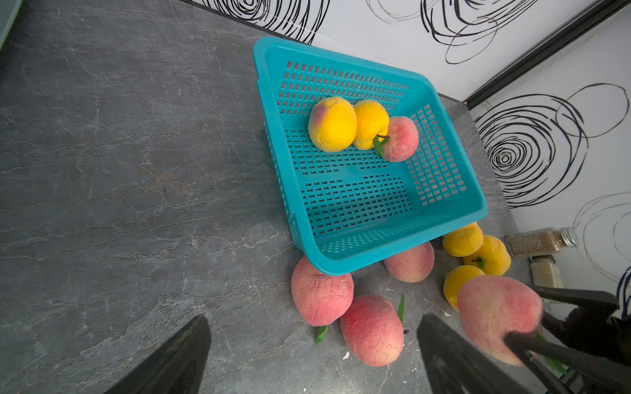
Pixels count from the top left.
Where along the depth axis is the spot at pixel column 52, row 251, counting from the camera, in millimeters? I'd estimate 198 mm.
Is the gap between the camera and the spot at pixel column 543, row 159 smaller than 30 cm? No.
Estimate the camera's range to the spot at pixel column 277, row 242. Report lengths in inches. Roughly 11.6 in.
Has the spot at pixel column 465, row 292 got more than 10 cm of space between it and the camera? Yes.
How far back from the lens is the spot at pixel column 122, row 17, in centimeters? The camera is 29.7 cm from the spot at pixel column 122, row 17.
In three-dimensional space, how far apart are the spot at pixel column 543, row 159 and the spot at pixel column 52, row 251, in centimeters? That's roughly 99.4 cm.
